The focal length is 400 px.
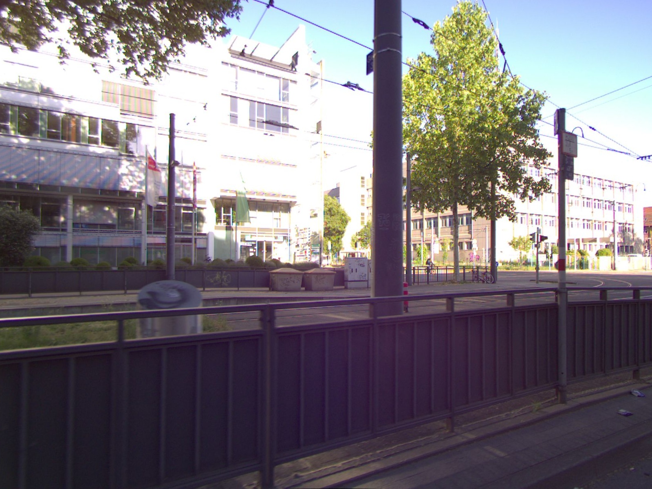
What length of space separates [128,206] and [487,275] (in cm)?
3532

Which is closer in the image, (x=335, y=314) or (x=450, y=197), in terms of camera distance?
(x=335, y=314)

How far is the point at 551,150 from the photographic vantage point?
3.51 meters

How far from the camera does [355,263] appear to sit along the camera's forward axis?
1940 centimetres

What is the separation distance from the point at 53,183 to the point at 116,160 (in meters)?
4.97

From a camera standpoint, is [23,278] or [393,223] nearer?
[393,223]

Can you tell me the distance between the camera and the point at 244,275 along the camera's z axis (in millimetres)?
17327

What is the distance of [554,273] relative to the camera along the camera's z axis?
336cm

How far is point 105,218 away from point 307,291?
28.6m

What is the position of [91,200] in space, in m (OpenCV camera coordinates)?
(-20.30, -3.65, 35.42)

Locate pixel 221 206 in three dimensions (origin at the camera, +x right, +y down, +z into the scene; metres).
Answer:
(-10.60, -3.66, 41.03)

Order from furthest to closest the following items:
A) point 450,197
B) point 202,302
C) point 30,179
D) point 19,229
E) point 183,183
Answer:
point 183,183
point 30,179
point 19,229
point 450,197
point 202,302

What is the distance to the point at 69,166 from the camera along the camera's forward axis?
33.1 m

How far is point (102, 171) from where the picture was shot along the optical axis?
3429 centimetres

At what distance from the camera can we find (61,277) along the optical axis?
14193 millimetres

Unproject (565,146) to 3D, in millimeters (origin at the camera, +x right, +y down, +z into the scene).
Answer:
(2106, -828, 3476)

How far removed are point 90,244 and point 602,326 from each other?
128 ft

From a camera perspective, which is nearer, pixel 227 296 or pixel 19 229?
pixel 227 296

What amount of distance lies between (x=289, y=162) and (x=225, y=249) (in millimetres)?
11020

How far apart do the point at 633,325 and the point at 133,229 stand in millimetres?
37953

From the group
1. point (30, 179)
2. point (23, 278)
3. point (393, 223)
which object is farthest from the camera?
point (30, 179)

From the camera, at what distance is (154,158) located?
36574mm

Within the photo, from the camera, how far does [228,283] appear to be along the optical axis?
17.0 meters
